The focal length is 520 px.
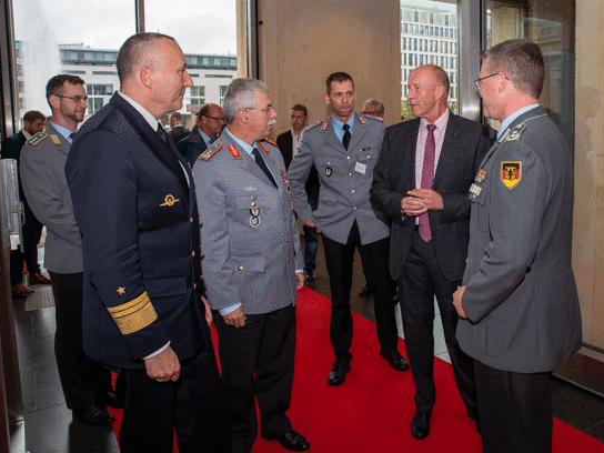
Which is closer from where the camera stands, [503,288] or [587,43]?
[503,288]

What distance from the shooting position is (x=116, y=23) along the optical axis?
6396mm

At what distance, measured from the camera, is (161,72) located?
5.22 ft

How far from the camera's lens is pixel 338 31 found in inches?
304

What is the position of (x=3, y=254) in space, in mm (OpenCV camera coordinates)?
(-1103, 105, 1922)

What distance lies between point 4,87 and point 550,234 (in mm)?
6672

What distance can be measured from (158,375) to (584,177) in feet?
8.38

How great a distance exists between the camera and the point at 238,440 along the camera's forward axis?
2.26 meters

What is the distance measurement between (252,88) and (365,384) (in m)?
1.78

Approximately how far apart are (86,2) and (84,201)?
19.4ft

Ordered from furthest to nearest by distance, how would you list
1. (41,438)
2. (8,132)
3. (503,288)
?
(8,132) → (41,438) → (503,288)

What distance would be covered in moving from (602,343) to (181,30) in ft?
19.9

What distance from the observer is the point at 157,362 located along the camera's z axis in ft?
4.98

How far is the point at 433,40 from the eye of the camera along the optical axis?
7678 mm

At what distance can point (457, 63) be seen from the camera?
144 inches

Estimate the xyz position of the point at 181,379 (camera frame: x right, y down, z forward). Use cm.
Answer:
(-41, 52, 176)

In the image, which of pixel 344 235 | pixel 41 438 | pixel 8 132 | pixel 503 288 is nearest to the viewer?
pixel 503 288

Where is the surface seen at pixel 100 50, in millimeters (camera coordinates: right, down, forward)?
(-2482, -2169, 6387)

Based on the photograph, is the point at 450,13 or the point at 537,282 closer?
the point at 537,282

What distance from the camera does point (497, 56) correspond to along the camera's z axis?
1.63 m

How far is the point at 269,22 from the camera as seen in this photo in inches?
284

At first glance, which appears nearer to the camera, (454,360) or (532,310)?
(532,310)

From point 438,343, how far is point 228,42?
17.8 ft
